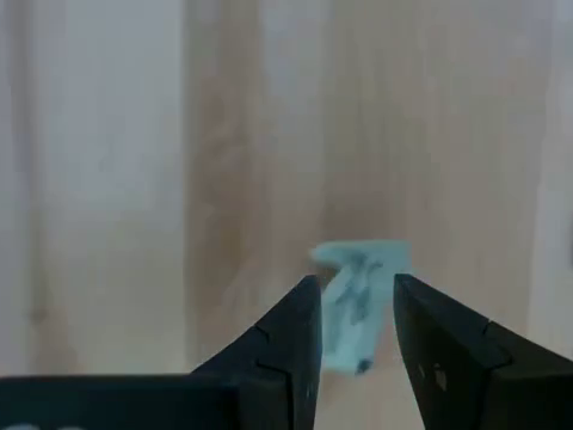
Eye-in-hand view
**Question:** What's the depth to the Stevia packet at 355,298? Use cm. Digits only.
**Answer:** 13.2

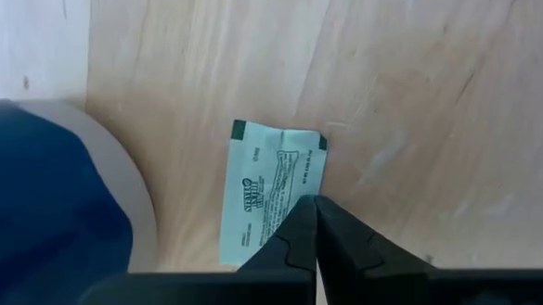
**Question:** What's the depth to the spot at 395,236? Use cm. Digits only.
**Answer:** 8.8

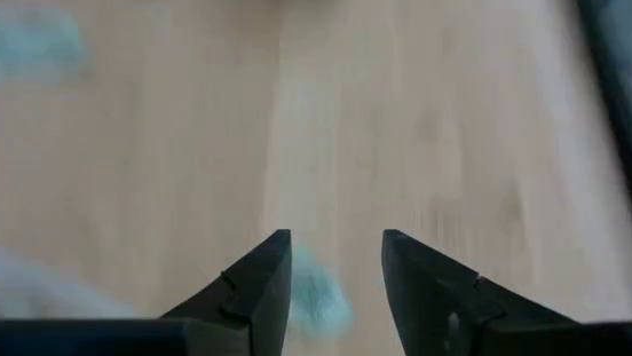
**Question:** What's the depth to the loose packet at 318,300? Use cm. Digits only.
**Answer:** 18.5

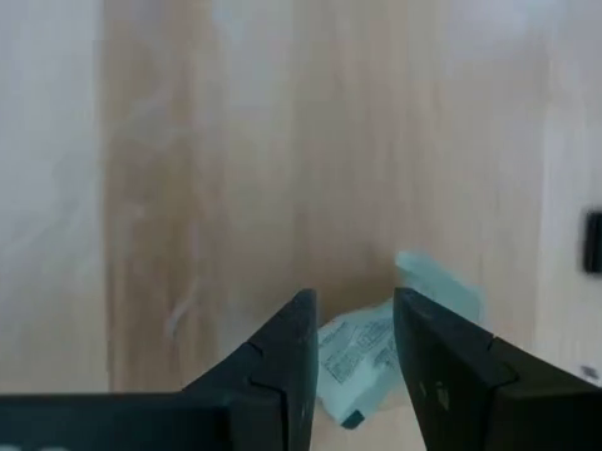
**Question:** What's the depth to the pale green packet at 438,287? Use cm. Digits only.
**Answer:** 12.6

